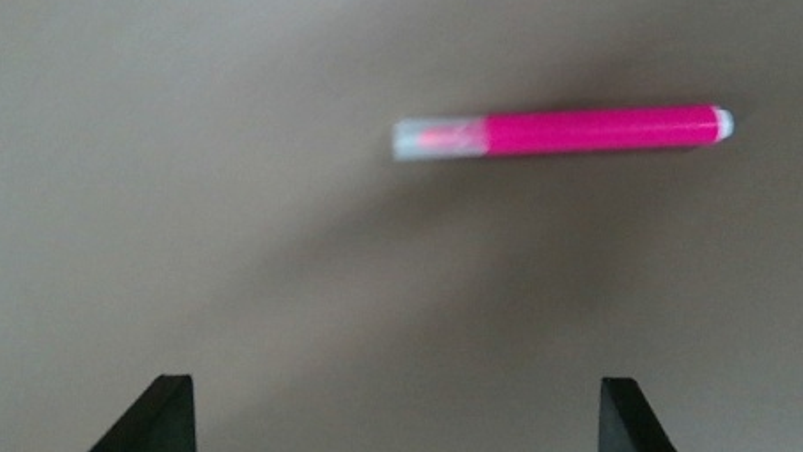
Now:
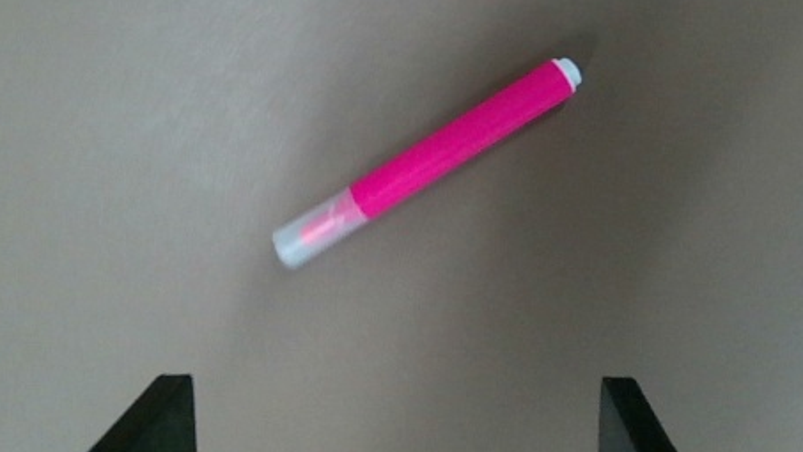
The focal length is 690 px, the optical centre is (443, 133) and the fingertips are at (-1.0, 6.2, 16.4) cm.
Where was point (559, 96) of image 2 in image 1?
[704, 139]
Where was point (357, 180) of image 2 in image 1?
[491, 116]
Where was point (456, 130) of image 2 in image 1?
[597, 119]
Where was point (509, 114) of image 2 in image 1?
[655, 131]
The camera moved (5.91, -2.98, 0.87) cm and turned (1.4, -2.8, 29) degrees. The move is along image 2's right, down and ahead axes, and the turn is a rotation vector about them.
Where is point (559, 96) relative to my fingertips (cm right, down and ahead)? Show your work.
Match in image 1: (704, 139)
Lens distortion: small
Corrected for the turn = (704, 139) rotated by (-1.4, 2.8, -29) degrees = (715, 17)
Parallax in x = 715 - 559 = 156 px
Pixels from centre = 715 - 443 = 272 px
Depth = (focal length × move right - pixels from centre × move ahead) / parallax = (690 × 5.91 - 272 × 0.87) / 156 = (4077.9 - 236.64) / 156 = 3841.26 / 156 = 24.6 cm
Right of the camera = (x - centre x) × depth / focal length = (559 - 443) × 24.6 / 690 = 4.1 cm
Down from the camera = (y - centre y) × depth / focal length = (96 - 133) × 24.6 / 690 = -1.3 cm
From the fingertips = (right, down, depth) - fingertips = (4.1, -1.3, 24.6) - (-1.0, 6.2, 16.4) = (5.1, -7.5, 8.2) cm
Between the fingers? no
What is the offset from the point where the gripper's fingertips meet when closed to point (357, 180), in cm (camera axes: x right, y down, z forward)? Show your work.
Match in image 1: (491, 116)
Lens distortion: small
Corrected for the turn = (491, 116) rotated by (-1.4, 2.8, -29) degrees = (513, 103)
Parallax in x = 513 - 357 = 156 px
Pixels from centre = 513 - 443 = 70 px
Depth = (focal length × move right - pixels from centre × move ahead) / parallax = (690 × 5.91 - 70 × 0.87) / 156 = (4077.9 - 60.9) / 156 = 4017 / 156 = 25.8 cm
Right of the camera = (x - centre x) × depth / focal length = (357 - 443) × 25.8 / 690 = -3.2 cm
Down from the camera = (y - centre y) × depth / focal length = (180 - 133) × 25.8 / 690 = 1.8 cm
From the fingertips = (right, down, depth) - fingertips = (-3.2, 1.8, 25.8) - (-1.0, 6.2, 16.4) = (-2.2, -4.4, 9.4) cm
Between the fingers? no
